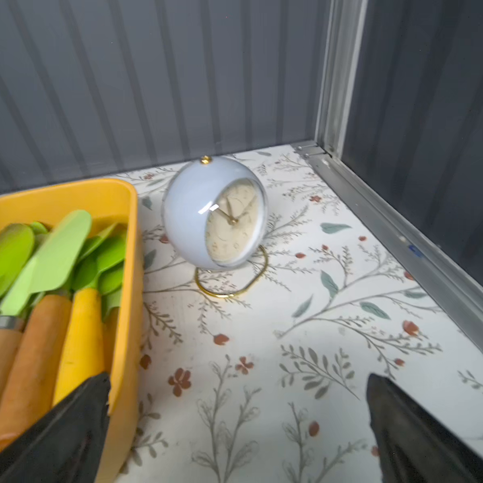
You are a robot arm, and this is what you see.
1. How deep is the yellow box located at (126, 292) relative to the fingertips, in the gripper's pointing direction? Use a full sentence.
Along the tool axis, the yellow box located at (126, 292) sits beyond the tool tip by 2.8 in.
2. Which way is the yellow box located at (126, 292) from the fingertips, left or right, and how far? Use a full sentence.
Lining my fingers up with the yellow box located at (126, 292) takes a sideways move of 2.8 in left.
